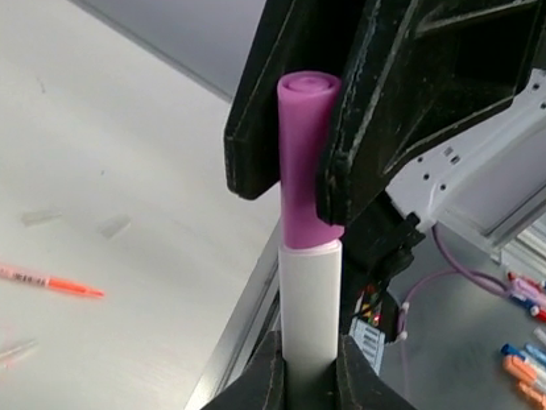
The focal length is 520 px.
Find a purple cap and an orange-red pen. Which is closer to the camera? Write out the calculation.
Purple cap: at (307, 94), depth ≈ 8.4 cm
Orange-red pen: at (5, 272), depth ≈ 42.0 cm
Compare the depths: 8.4 < 42.0
Closer: purple cap
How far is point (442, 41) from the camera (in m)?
0.105
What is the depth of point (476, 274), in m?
0.779
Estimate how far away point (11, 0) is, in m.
0.611
